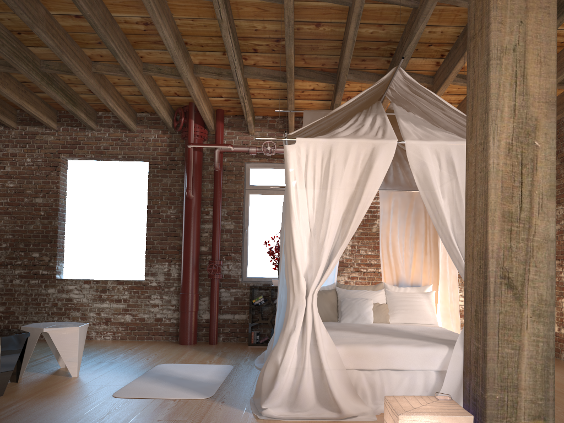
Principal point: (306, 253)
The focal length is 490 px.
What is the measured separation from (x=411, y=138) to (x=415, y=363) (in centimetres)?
176

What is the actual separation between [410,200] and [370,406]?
303cm

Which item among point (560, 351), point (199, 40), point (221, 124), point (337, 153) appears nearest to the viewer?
point (337, 153)

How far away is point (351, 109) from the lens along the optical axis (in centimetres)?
409

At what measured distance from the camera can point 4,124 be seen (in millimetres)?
7181

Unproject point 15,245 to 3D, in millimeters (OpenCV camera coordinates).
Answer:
(-4272, -120, 7129)

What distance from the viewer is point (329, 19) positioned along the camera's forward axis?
4682mm

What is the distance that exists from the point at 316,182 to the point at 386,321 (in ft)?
7.64

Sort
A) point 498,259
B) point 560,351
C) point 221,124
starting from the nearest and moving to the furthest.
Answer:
point 498,259
point 560,351
point 221,124

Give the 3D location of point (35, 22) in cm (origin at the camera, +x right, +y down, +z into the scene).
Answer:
(-247, -210, 441)

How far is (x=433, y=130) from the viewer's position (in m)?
4.03

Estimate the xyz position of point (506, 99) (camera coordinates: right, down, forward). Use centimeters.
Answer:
(84, -65, 204)

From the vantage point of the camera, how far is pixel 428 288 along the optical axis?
19.4ft

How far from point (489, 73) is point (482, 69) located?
89mm

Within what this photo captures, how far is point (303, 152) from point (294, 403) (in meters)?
1.88

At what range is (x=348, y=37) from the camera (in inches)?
177

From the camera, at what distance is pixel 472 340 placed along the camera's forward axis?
2.16 m

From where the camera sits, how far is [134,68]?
5.36m

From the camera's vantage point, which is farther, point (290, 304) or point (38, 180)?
point (38, 180)

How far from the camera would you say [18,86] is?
6190 millimetres

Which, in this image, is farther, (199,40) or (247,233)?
(247,233)

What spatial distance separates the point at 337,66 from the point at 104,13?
2.52 meters

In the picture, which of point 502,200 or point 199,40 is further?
point 199,40
